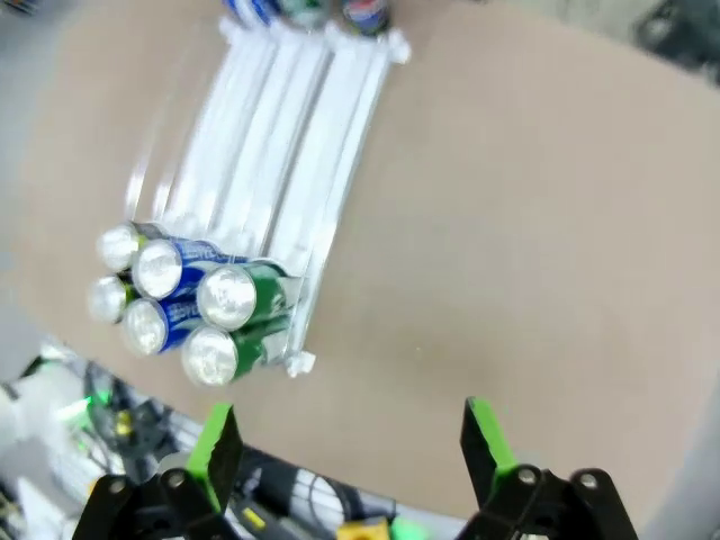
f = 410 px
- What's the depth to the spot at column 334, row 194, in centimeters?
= 42.5
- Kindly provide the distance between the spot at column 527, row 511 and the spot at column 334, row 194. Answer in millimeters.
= 380
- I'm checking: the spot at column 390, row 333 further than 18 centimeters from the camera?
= yes
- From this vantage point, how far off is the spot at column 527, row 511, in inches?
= 3.2
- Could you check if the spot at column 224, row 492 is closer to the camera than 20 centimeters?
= yes
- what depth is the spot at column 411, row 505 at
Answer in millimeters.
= 428
